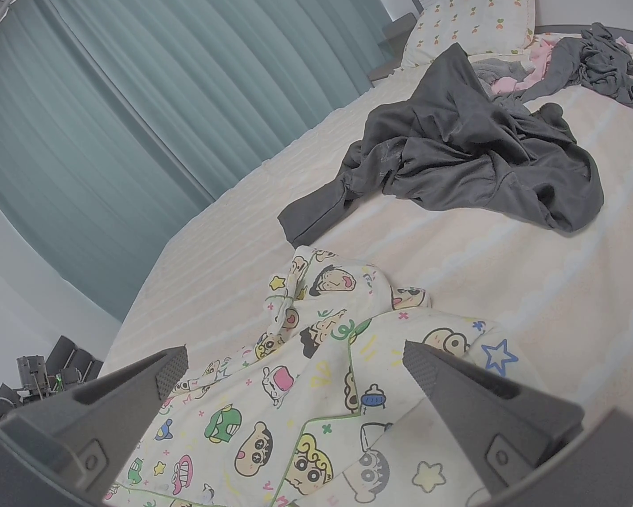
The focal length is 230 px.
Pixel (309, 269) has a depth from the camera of 30 centimeters.
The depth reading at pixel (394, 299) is 19 centimeters.
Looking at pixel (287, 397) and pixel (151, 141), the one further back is pixel (151, 141).
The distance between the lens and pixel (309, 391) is 19 centimeters.
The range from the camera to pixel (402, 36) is 97 centimeters.
